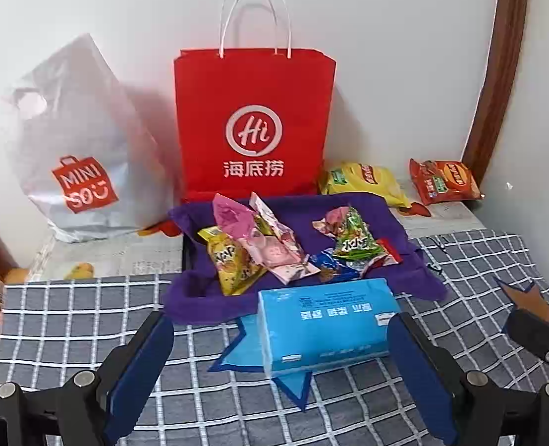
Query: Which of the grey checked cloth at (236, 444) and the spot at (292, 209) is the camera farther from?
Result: the spot at (292, 209)
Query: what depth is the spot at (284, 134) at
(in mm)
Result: ~455 mm
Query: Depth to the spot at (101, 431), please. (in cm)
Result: ~5.0 cm
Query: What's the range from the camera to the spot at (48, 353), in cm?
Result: ~27.9 cm
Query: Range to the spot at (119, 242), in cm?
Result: ~45.8 cm
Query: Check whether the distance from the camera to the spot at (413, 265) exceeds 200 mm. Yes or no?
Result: yes
